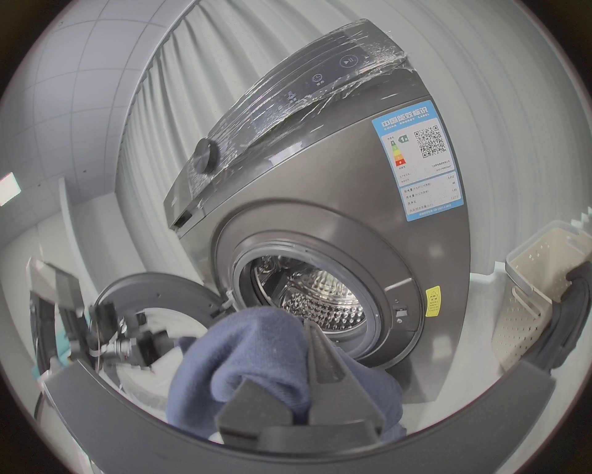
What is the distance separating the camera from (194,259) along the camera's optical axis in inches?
15.65

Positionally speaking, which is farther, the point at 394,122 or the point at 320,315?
the point at 320,315

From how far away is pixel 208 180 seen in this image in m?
0.237

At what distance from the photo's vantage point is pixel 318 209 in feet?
0.637

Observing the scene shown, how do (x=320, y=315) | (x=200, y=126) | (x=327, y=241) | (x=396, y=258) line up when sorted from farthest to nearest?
(x=200, y=126)
(x=320, y=315)
(x=327, y=241)
(x=396, y=258)

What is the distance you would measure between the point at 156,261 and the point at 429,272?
309.5 centimetres

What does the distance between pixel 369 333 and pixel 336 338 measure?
0.517 feet

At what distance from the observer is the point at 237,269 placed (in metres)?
0.319

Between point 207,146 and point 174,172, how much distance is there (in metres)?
1.264

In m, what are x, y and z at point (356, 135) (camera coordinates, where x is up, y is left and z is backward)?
(0.102, -0.060, -0.138)

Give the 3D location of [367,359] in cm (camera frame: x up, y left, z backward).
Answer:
(-25.7, -14.7, -26.7)

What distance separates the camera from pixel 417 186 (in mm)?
133

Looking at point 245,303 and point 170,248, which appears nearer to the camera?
point 245,303

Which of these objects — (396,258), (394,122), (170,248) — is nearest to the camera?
(394,122)

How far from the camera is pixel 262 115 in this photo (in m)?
0.164

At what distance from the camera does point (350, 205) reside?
0.172 m

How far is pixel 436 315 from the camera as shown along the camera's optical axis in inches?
6.58

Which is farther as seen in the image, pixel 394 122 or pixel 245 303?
pixel 245 303

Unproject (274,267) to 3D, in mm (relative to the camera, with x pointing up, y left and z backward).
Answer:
(-126, 92, -653)

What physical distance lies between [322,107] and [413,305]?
0.889 feet

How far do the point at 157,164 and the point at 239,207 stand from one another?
164.3cm

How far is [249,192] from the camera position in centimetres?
22.0

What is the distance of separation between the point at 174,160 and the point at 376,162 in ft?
4.785
